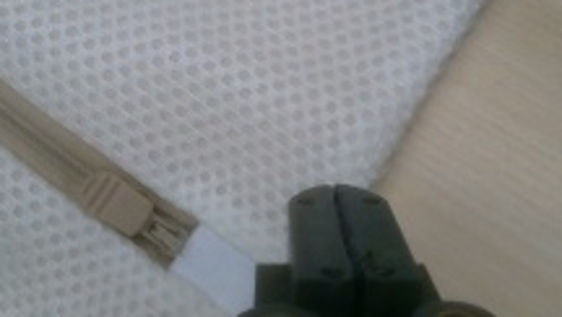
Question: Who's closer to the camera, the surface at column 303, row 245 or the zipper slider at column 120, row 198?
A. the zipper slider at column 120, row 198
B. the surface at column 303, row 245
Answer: B.

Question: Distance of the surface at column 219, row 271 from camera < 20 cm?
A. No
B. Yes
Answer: B.

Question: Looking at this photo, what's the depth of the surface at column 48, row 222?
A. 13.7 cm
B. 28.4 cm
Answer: A.

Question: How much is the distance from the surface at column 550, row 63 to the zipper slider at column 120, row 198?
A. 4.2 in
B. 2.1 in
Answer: A.

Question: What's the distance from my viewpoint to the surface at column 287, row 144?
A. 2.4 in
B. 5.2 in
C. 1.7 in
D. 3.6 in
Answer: B.

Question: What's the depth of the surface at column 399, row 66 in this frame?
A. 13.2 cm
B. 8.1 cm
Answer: A.

